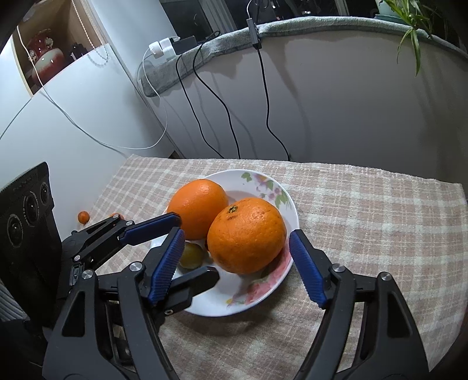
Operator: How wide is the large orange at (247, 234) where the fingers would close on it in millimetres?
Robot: ~67 mm
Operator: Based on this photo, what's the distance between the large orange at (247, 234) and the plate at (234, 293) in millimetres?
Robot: ~67 mm
